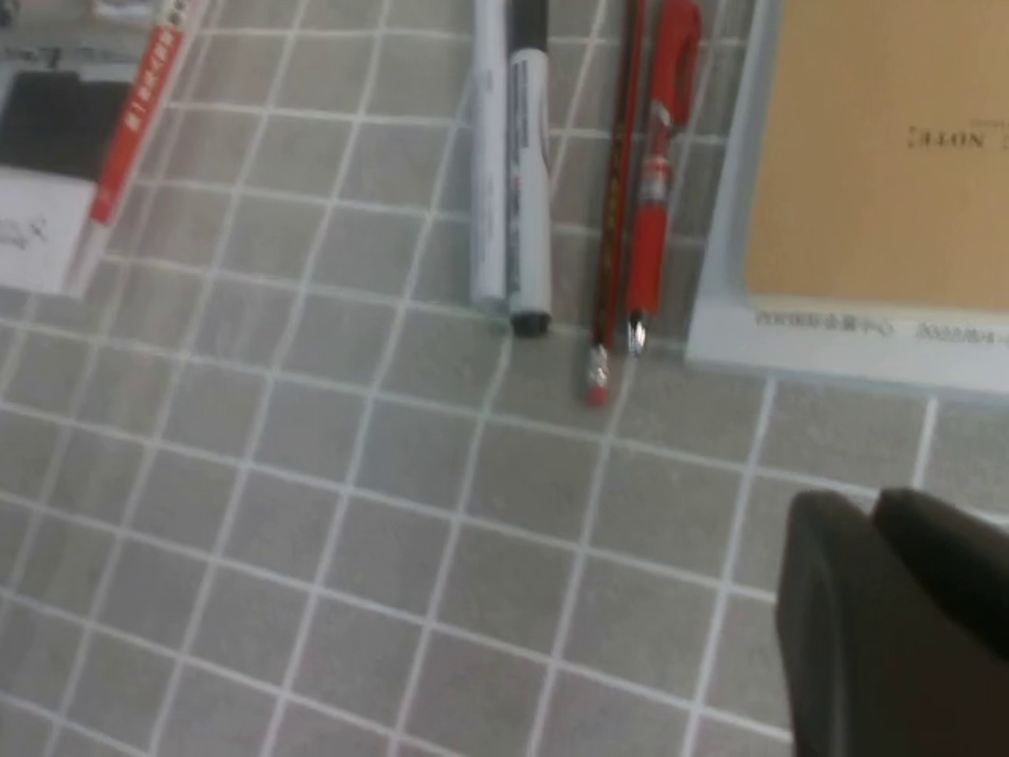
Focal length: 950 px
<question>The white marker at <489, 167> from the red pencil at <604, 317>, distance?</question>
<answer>around 3.0 in</answer>
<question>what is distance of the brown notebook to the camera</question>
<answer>around 11.6 in</answer>
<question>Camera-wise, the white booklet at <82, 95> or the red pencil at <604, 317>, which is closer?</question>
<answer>the red pencil</answer>
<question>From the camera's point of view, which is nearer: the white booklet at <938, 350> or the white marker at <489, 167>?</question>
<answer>the white booklet</answer>
